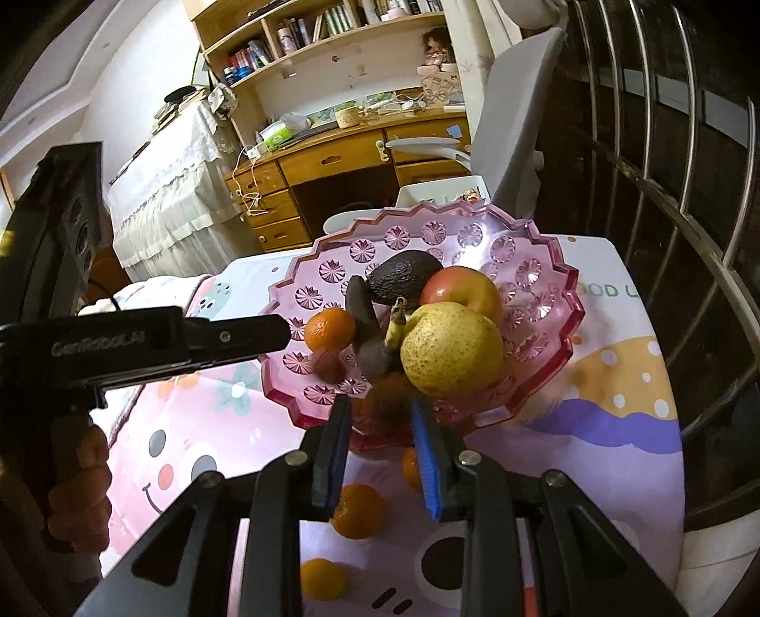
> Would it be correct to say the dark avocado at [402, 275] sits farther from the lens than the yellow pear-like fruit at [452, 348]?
yes
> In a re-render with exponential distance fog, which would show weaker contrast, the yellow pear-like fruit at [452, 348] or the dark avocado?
the dark avocado
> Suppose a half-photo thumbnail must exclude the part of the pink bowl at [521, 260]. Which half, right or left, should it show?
left
